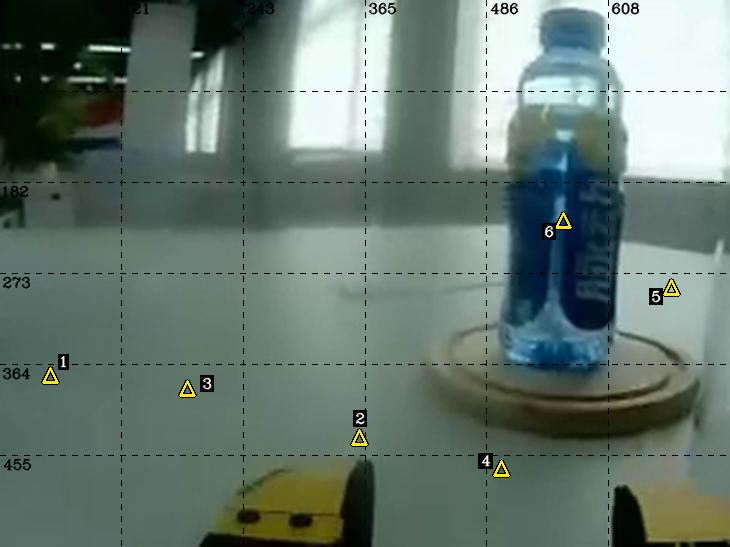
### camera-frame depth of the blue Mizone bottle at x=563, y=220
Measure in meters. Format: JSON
{"estimate_m": 0.277}

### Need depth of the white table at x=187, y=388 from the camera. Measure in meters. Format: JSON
{"estimate_m": 0.315}

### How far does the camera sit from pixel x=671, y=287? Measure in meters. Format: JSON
{"estimate_m": 0.620}

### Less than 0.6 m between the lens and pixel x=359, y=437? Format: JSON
{"estimate": true}

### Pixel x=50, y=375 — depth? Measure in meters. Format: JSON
{"estimate_m": 0.312}

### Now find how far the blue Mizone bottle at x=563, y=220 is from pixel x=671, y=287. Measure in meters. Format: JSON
{"estimate_m": 0.448}

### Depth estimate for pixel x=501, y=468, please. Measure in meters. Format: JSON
{"estimate_m": 0.224}

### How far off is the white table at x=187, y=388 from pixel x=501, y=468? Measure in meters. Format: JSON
{"estimate_m": 0.191}

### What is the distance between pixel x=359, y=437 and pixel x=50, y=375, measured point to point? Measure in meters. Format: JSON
{"estimate_m": 0.214}

